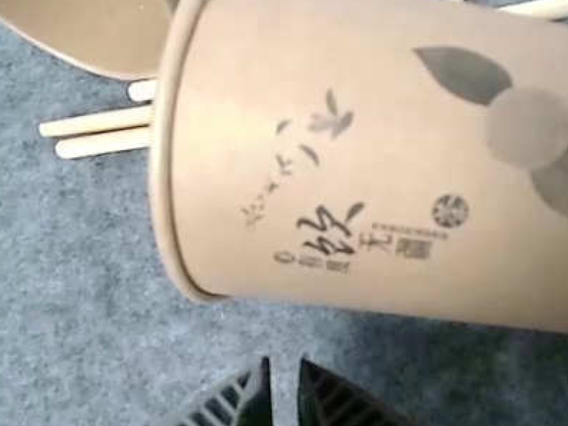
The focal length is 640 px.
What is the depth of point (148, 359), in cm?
16.3
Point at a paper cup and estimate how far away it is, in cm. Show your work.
Location: (441, 176)
Edges: (394, 312), (467, 4)
Size in the image = sqrt((467 - 394)**2 + (312 - 4)**2) = 317 px
Real size ~ 4.9 cm
Distance from the camera = focal length * real size / size in the image = 640 * 4.9 / 317 = 9.9 cm
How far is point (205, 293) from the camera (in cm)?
11.6
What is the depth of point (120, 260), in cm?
17.2
